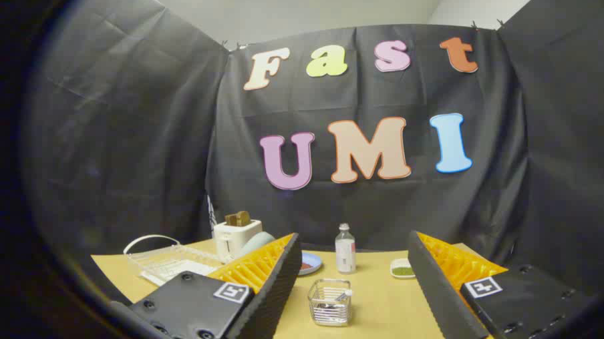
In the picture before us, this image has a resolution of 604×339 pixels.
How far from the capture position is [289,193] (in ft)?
3.476

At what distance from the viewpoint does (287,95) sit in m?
1.104

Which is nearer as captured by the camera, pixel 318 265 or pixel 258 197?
pixel 318 265

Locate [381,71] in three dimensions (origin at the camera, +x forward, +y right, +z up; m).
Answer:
(0.947, 0.381, 0.573)

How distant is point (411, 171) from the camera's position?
0.840m

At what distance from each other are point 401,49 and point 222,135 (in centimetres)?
113.0

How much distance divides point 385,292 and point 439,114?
85.7 centimetres

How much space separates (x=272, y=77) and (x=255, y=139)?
0.424m

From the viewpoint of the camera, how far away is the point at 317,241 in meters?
1.005

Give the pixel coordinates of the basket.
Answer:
(329, 302)

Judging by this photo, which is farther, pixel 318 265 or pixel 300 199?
pixel 300 199

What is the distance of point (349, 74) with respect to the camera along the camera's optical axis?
1.010m

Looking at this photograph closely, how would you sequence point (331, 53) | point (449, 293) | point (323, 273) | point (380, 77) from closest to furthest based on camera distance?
point (449, 293), point (323, 273), point (380, 77), point (331, 53)

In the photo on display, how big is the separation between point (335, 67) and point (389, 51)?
320mm

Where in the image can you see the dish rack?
[166,259]

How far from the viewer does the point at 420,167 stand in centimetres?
82.3

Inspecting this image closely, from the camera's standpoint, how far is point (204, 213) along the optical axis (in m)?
1.111

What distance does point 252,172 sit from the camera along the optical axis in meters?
1.123

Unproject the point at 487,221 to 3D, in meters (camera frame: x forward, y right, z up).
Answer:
(0.641, 0.735, -0.281)
